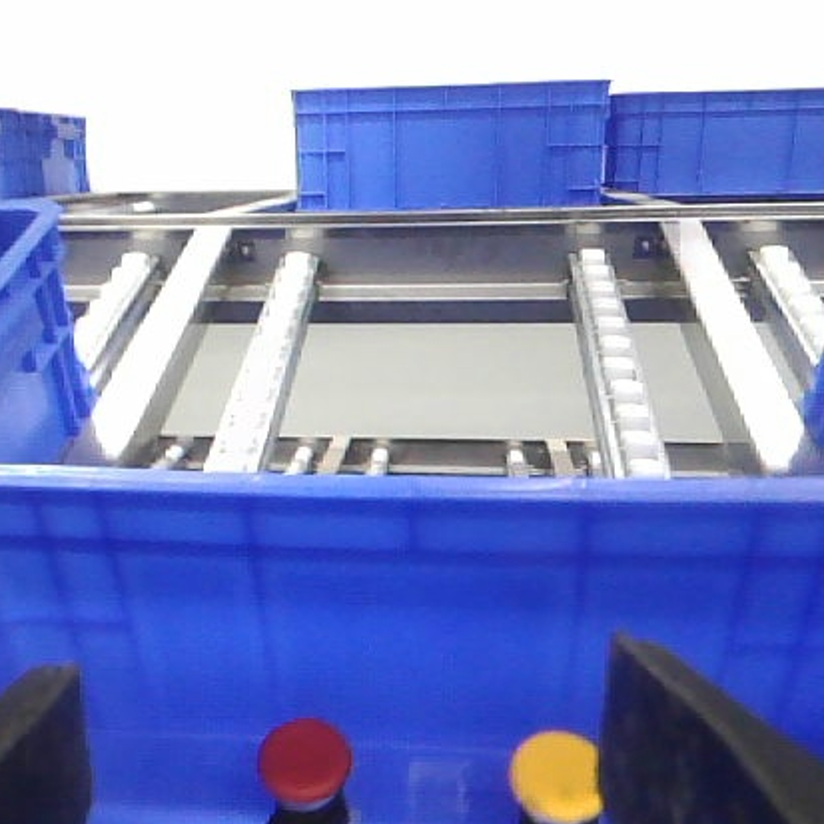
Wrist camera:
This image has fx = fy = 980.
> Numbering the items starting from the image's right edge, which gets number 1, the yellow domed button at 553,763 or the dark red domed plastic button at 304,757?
The yellow domed button.
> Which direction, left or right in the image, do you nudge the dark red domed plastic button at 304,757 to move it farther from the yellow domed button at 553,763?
Left.
